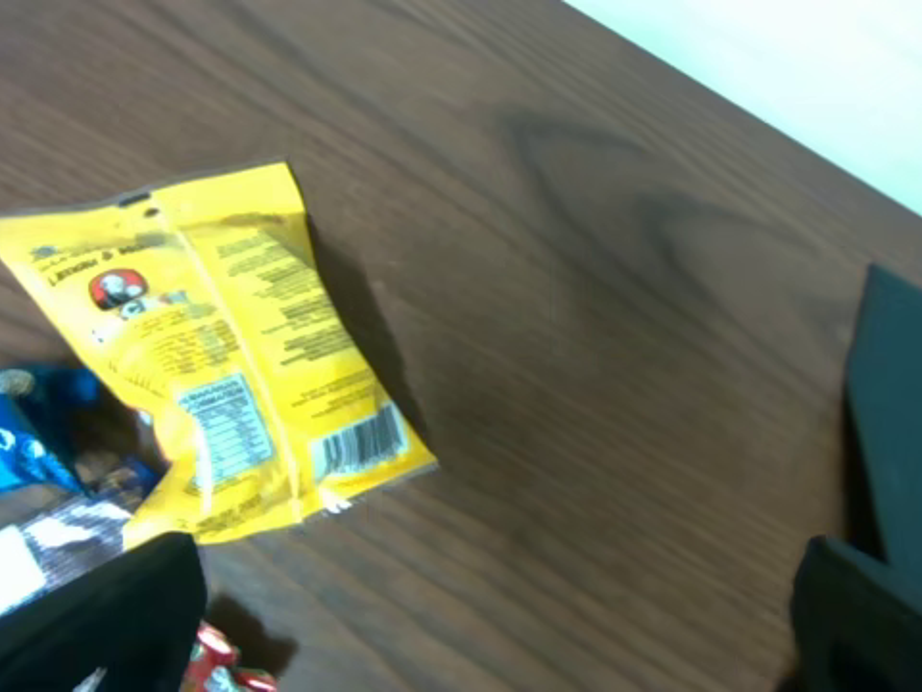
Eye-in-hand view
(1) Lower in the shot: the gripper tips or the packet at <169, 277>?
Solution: The gripper tips.
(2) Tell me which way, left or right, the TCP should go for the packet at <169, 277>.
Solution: Left.
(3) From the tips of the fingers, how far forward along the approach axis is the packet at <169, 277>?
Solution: 143 mm.
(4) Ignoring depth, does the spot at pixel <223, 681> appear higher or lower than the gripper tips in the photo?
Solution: Lower.
